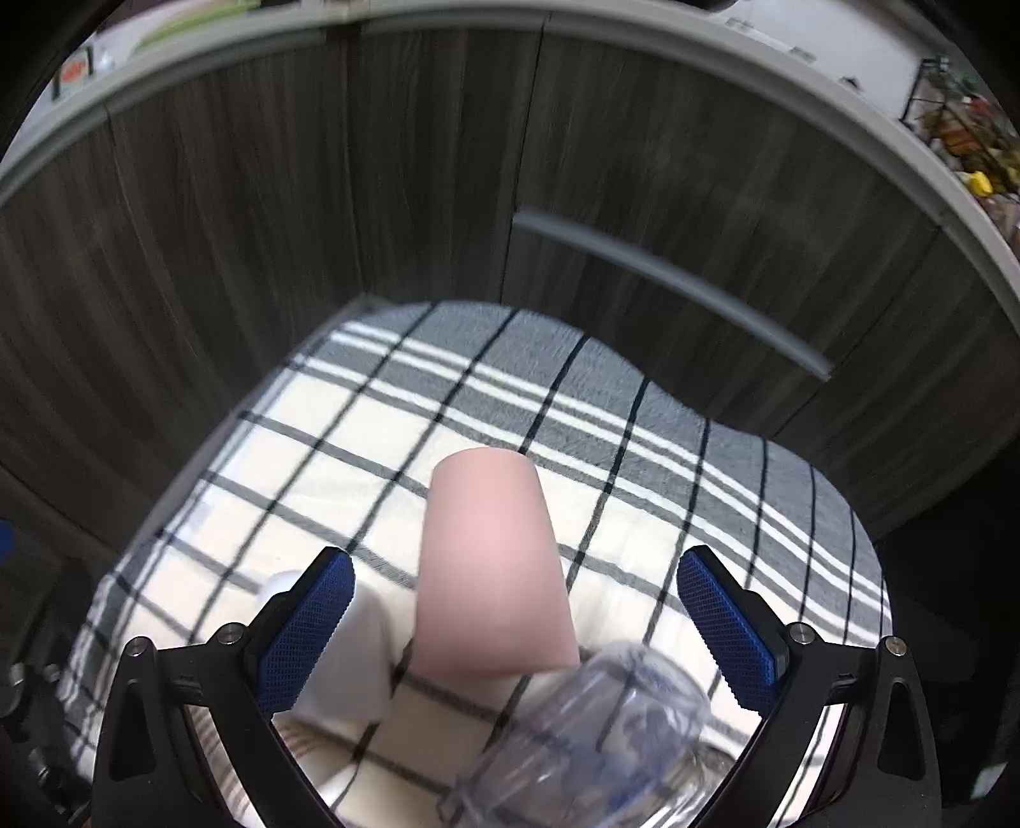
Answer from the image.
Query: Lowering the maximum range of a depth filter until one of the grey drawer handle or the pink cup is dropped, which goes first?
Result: the grey drawer handle
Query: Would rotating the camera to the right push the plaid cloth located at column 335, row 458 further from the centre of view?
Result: yes
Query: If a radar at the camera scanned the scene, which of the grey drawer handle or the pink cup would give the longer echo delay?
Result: the grey drawer handle
